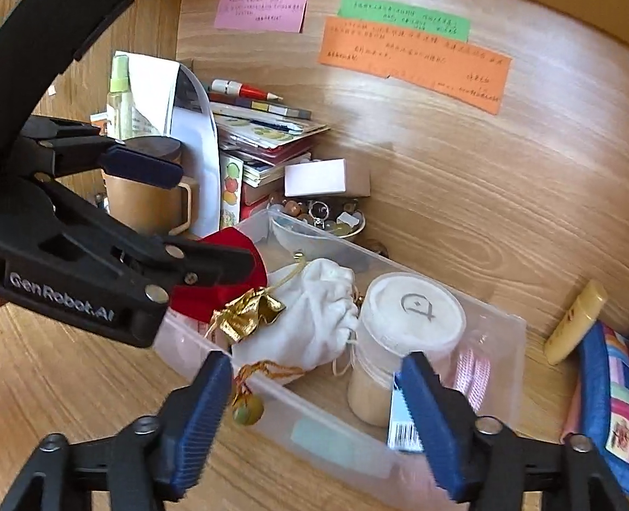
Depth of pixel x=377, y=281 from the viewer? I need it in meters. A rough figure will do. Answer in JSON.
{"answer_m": 0.21}
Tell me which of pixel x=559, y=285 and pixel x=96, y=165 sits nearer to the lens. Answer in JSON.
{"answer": "pixel x=96, y=165"}
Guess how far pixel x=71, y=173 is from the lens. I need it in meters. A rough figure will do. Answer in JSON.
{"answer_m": 0.14}
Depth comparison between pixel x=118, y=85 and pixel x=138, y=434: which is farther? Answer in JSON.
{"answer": "pixel x=118, y=85"}
